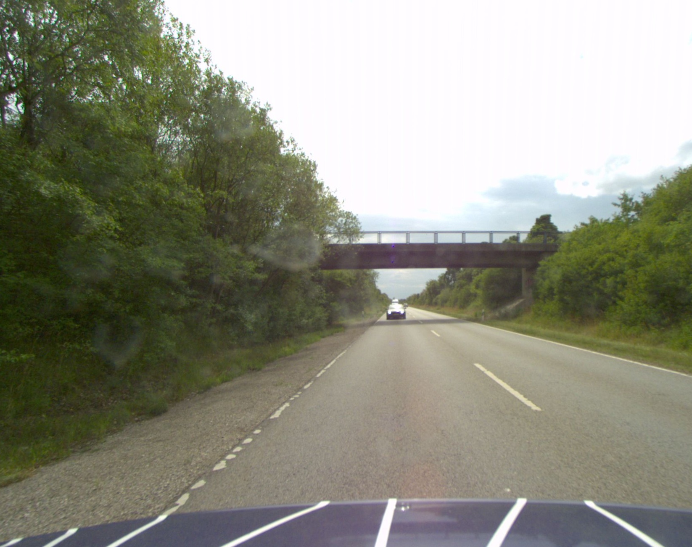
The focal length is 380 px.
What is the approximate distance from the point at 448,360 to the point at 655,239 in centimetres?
1448

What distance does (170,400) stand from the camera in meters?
8.45

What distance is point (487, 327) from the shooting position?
22.1 metres

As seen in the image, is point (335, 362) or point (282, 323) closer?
point (335, 362)

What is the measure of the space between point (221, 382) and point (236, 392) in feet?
3.16

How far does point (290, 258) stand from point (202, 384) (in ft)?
34.6

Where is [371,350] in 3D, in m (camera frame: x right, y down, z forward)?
(0.97, 2.73, 13.29)

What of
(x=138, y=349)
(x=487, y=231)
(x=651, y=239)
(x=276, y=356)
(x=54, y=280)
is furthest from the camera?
(x=487, y=231)

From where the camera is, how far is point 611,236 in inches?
778

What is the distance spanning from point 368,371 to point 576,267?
16.1 meters

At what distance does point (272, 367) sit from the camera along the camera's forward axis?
1207cm

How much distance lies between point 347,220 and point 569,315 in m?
16.4

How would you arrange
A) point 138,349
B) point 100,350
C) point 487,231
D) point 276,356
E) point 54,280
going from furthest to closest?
point 487,231, point 276,356, point 138,349, point 100,350, point 54,280

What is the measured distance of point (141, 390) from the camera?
8.49 metres

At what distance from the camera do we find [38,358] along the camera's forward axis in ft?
25.2

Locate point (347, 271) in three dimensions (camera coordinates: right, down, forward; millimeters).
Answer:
(474, -104, 44986)

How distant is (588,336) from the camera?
15993 mm

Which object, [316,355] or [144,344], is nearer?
[144,344]

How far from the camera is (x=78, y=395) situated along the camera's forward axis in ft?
25.0

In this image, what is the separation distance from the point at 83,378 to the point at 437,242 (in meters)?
27.8

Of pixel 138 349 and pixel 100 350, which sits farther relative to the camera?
pixel 138 349

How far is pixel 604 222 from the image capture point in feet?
82.7

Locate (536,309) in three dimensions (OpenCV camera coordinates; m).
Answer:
(13.36, 2.49, 25.07)
